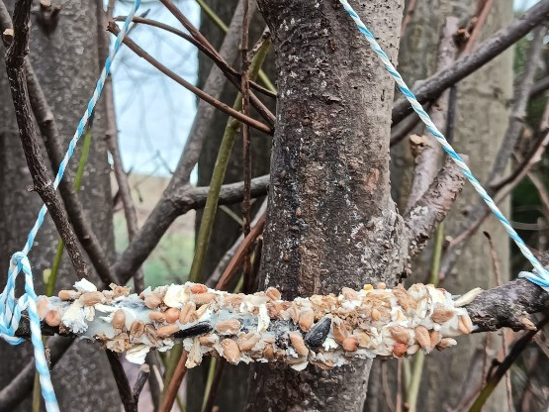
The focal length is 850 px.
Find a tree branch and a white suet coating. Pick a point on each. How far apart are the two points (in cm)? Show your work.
Tree branch: pixel (25, 104), depth ≈ 27.7 cm
White suet coating: pixel (260, 323), depth ≈ 28.5 cm
Offset across the image ≈ 10.5 cm
Depth offset = 28.5 - 27.7 = 0.8 cm
Distance = √(offset across the image² + depth offset²) = √(10.5² + 0.8²) = 10.5 cm
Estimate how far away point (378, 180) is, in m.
0.33
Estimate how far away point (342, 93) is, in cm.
32.6
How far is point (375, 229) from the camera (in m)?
0.33
